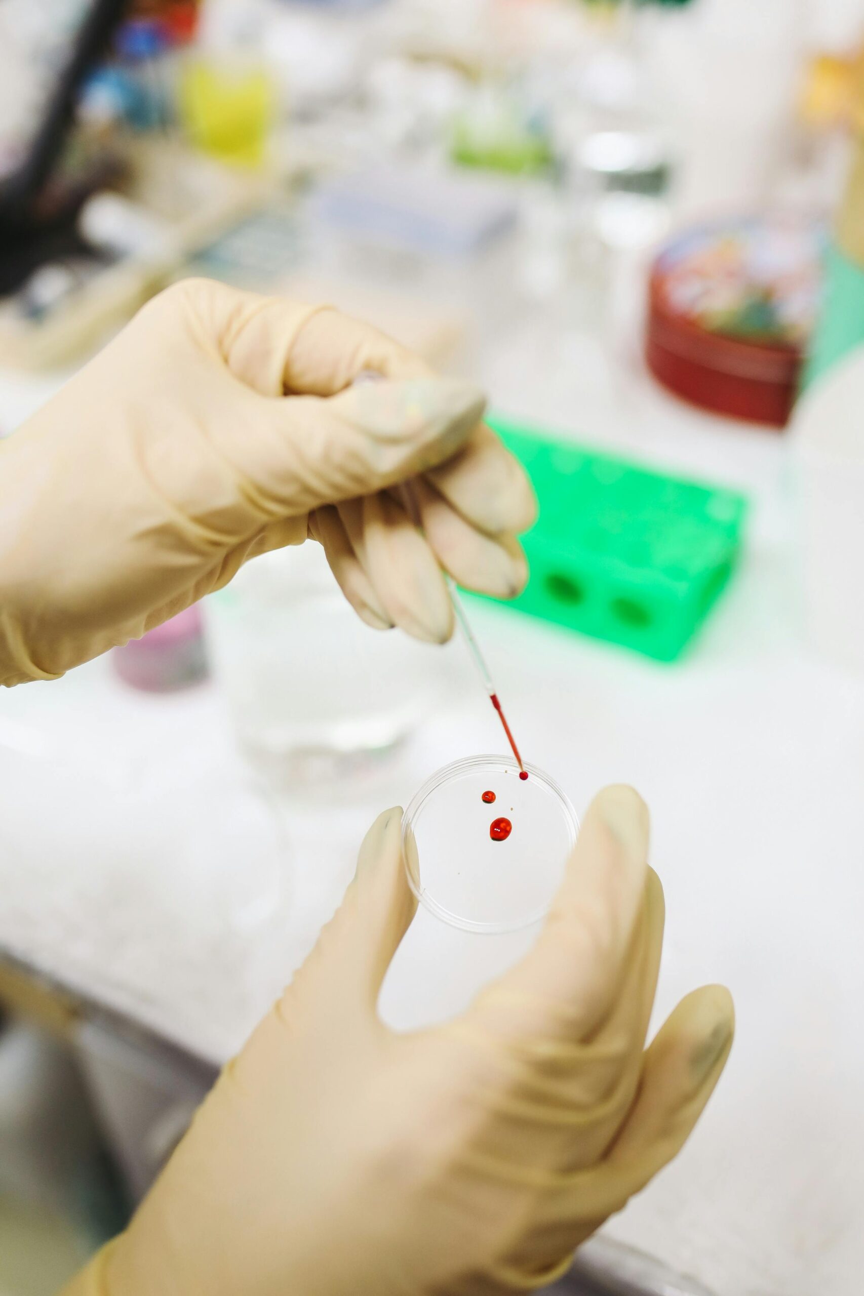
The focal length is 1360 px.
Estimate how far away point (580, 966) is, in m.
0.246
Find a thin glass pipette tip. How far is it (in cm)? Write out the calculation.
Location: (483, 669)
Opposite edges: (446, 575), (524, 778)
Size in pixels = √((524 − 446)² + (778 − 575)²) = 217 px
Physical size ≈ 4.6 cm
Distance from the camera = focal length × physical size / size in pixels = 1360 × 4.6 / 217 = 28.8 cm
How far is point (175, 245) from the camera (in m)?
0.547
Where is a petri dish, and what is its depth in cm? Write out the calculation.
Location: (485, 846)
Opposite edges: (452, 924), (525, 765)
Size in pixels = √((525 − 452)² + (924 − 765)²) = 175 px
Physical size ≈ 3.6 cm
Distance from the camera = focal length × physical size / size in pixels = 1360 × 3.6 / 175 = 28.0 cm
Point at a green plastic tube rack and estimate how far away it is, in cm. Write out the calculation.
Location: (622, 544)
Opposite edges: (489, 420), (712, 604)
Size in pixels = √((712 − 489)² + (604 − 420)²) = 289 px
Physical size ≈ 8.4 cm
Distance from the camera = focal length × physical size / size in pixels = 1360 × 8.4 / 289 = 39.5 cm
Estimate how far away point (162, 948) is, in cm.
33.4
